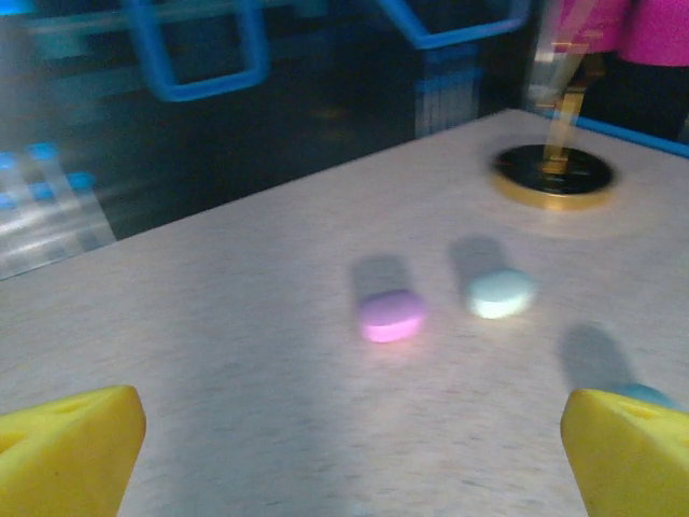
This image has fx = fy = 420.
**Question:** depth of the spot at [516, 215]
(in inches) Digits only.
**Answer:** 19.7

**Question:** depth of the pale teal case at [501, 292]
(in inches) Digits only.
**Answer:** 14.3

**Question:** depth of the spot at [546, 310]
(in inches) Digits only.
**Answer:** 14.8

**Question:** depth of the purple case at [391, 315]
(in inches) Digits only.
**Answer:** 13.8

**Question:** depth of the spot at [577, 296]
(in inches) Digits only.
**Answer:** 15.2

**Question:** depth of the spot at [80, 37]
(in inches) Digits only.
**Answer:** 16.1

